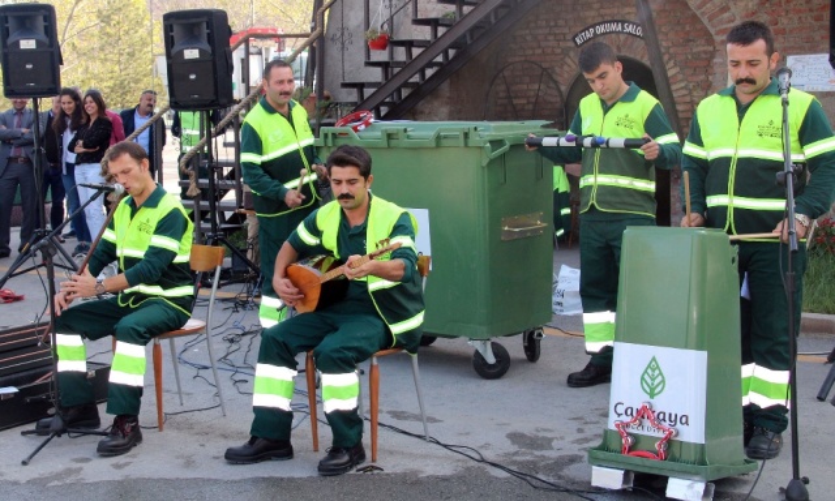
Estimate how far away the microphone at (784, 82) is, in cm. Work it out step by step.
Edge pixels: (784, 66), (784, 100)
Physical size across the line of sight ≈ 14.3 cm
Size in pixels = 100 - 66 = 34 px
Focal length ≈ 1170 px
Depth = focal length * physical size / size in pixels = 1170 * 14.3 / 34 = 492.1 cm
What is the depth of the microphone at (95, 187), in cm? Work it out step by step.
Edge pixels: (76, 186), (124, 189)
Physical size across the line of sight ≈ 27.2 cm
Size in pixels = sqrt((124 - 76)^2 + (189 - 186)^2) = 48 px
Depth = focal length * physical size / size in pixels = 1170 * 27.2 / 48 = 663.0 cm
